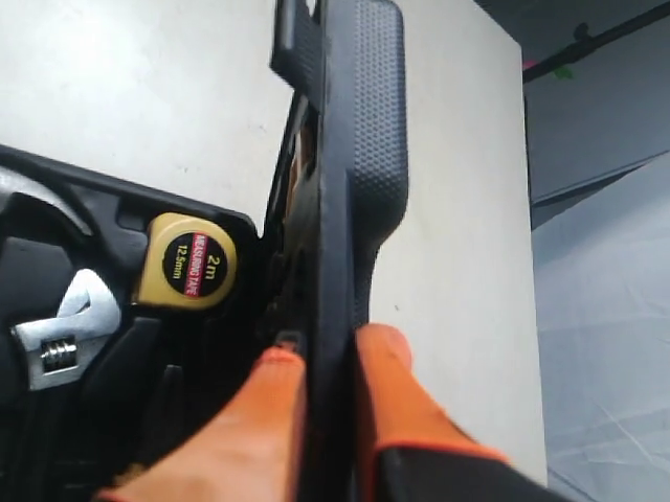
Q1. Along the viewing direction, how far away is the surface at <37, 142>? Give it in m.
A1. approx. 0.316 m

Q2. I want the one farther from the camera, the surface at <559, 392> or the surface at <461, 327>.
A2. the surface at <559, 392>

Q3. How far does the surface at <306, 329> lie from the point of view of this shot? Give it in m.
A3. approx. 0.116 m

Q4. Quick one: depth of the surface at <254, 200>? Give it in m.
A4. approx. 0.413 m

